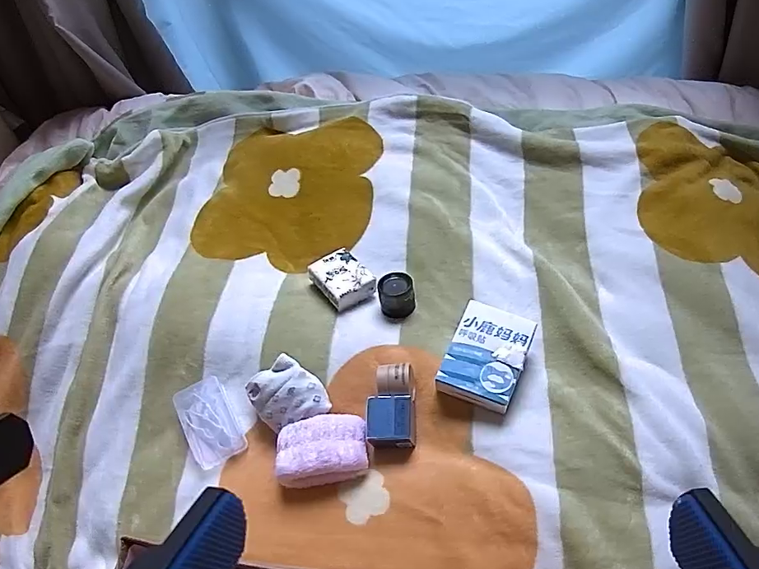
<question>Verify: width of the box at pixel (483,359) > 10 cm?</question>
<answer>nope</answer>
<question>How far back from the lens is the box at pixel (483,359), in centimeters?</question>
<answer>43.9 cm</answer>
